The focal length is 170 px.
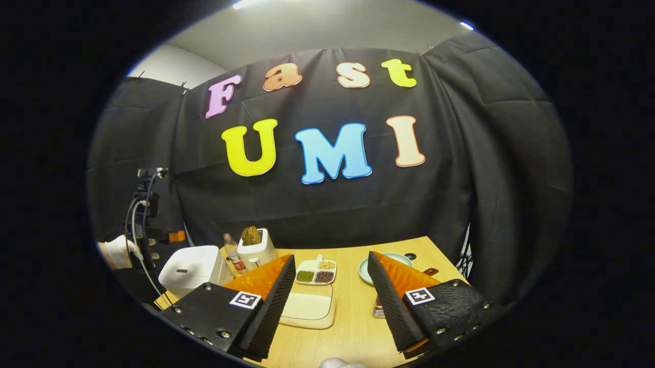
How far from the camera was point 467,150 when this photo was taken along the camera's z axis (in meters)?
0.641

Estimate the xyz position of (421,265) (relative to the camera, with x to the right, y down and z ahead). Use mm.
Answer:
(344, 326, 470)

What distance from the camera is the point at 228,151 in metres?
0.752

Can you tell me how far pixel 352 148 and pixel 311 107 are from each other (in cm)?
32.1

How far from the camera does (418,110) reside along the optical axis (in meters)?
0.720

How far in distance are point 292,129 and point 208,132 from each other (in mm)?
555

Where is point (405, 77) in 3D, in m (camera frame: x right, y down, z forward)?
(0.470, -0.764, 0.712)

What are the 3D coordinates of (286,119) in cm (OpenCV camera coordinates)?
(-20.8, -38.6, 74.2)

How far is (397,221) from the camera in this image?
2.530ft

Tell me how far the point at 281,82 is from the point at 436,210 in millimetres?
1157

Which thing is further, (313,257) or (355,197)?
(355,197)

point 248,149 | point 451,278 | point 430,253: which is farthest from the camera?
point 248,149

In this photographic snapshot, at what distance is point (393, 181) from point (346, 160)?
258mm

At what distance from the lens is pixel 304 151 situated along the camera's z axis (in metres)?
0.759

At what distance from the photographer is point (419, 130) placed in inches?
28.70

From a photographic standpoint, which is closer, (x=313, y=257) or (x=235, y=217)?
(x=313, y=257)

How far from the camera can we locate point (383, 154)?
0.751 metres

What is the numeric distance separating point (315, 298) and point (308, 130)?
783 millimetres

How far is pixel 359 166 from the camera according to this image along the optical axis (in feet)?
2.501

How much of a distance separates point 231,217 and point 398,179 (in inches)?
36.38

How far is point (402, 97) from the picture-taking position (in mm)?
721

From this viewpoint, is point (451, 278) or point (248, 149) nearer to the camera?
point (451, 278)

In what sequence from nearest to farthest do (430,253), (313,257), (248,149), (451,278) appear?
(451,278), (430,253), (313,257), (248,149)
